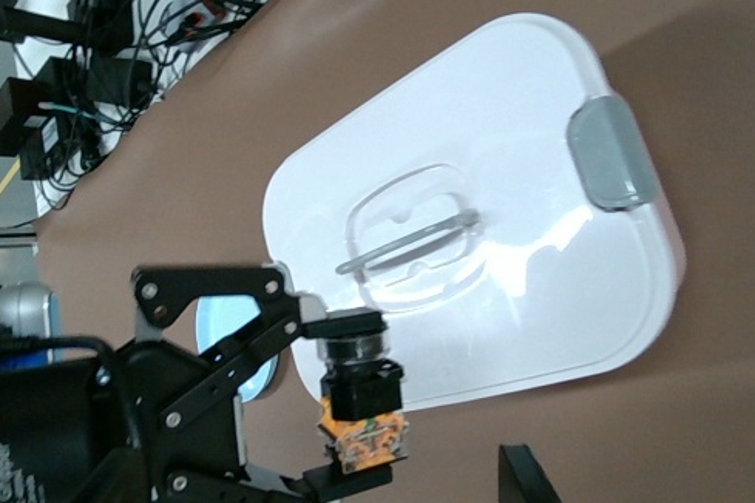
Looking at this wrist-camera photo, should the end effector go up or down to be pointed right at the lid at (484,224)?
Answer:
up
Is the switch at (363,400) on the left or right of the gripper as seen in the photo?
Answer:
right
How far is it, along the gripper's heading, from the fingertips to the lid at (484,224)? (Unit: mm)
Answer:
about 245 mm
is the lid at (484,224) left of the jaws
Yes or no?
Answer:
no
How much more forward travel do the fingers need to be level with the switch at (363,400)? (Unit: mm)
Answer:
about 61 mm
